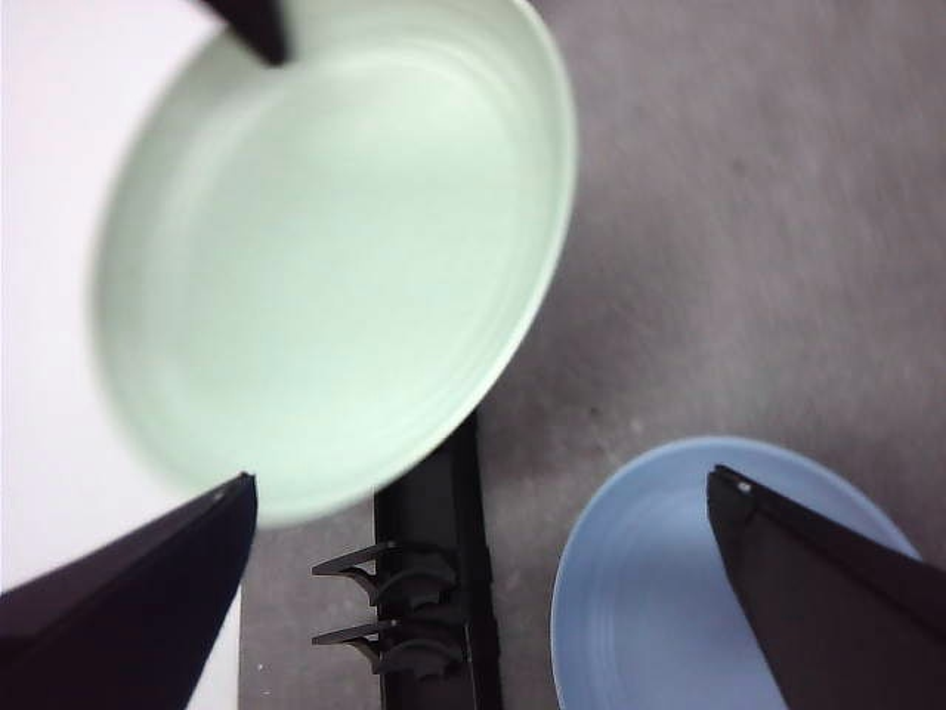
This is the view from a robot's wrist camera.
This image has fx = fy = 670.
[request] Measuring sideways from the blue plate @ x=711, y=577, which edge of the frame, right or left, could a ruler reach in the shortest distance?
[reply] right
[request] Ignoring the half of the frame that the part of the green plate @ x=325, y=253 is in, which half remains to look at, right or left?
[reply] right
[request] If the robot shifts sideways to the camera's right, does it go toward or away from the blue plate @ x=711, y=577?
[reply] toward
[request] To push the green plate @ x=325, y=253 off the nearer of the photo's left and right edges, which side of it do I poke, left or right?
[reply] right
